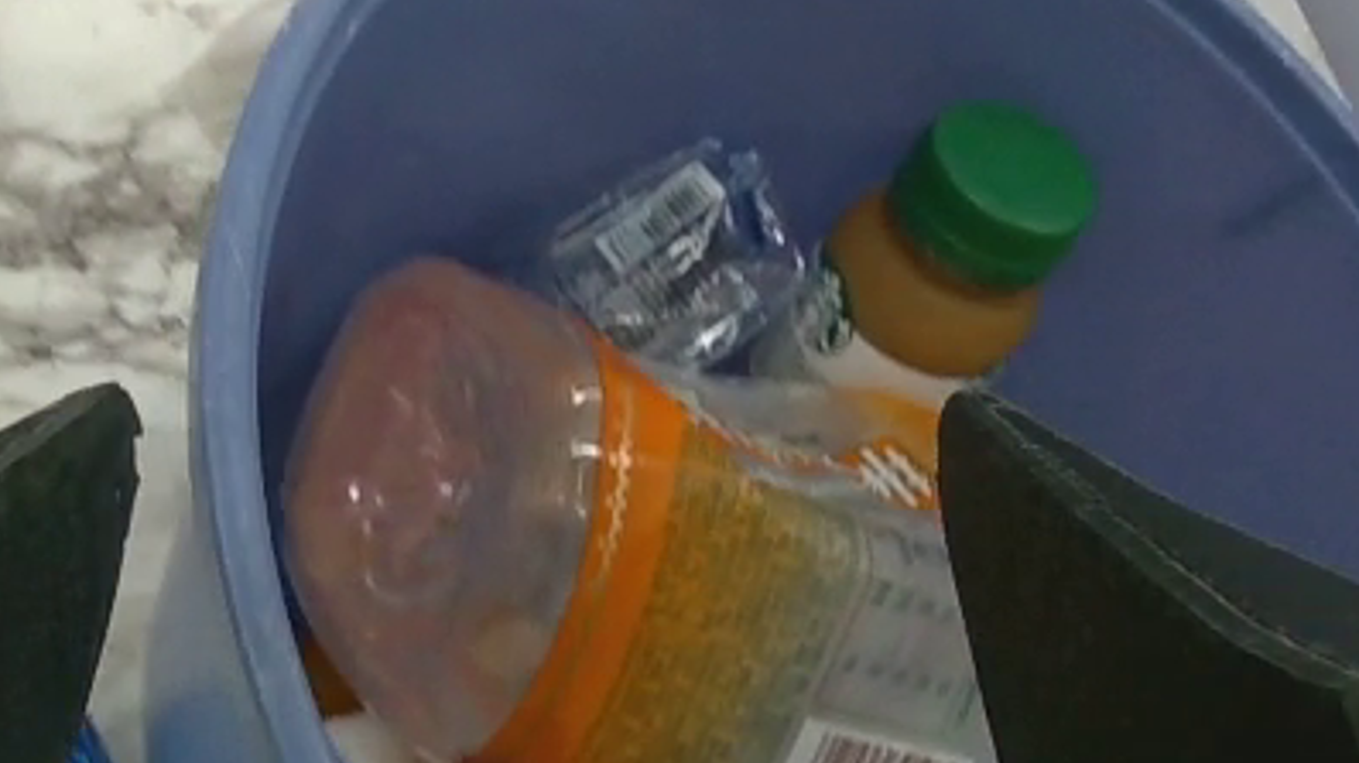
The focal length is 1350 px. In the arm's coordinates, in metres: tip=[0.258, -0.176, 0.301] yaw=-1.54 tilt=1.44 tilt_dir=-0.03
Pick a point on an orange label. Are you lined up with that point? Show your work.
Orange label: at (624, 579)
Spot straight below the gripper: (344, 619)
Error right in the picture ≈ 0.028 m
Error up in the picture ≈ -0.003 m
Picture right, in the arm's axes = (cos(yaw), sin(yaw)) = (cos(-1.54), sin(-1.54)) = (0.031, -1.000)
Picture up, in the arm's axes = (-sin(yaw), cos(yaw)) = (1.000, 0.031)
Move = error right × picture right + error up × picture up = 0.028 × (0.031, -1.000) + (-0.003) × (1.000, 0.031) = (-0.002, -0.028) m
Goal = tip + move = (0.258, -0.176) + (-0.002, -0.028) = (0.256, -0.204) m
Distance to move = √((-0.002)² + (-0.028)²) = 0.028 m
Lined up (within 0.02 m)? 0.028 ≥ 0.02, so no
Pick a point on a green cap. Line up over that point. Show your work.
Green cap: at (946, 254)
Spot straight below the gripper: (344, 619)
Error right in the picture ≈ 0.118 m
Error up in the picture ≈ 0.087 m
Picture right, in the arm's axes = (cos(yaw), sin(yaw)) = (cos(-1.54), sin(-1.54)) = (0.031, -1.000)
Picture up, in the arm's axes = (-sin(yaw), cos(yaw)) = (1.000, 0.031)
Move = error right × picture right + error up × picture up = 0.118 × (0.031, -1.000) + 0.087 × (1.000, 0.031) = (0.091, -0.115) m
Goal = tip + move = (0.258, -0.176) + (0.091, -0.115) = (0.349, -0.291) m
Distance to move = √(0.091² + (-0.115)²) = 0.147 m
Lined up before the move (within 0.02 m)? 0.147 ≥ 0.02, so no
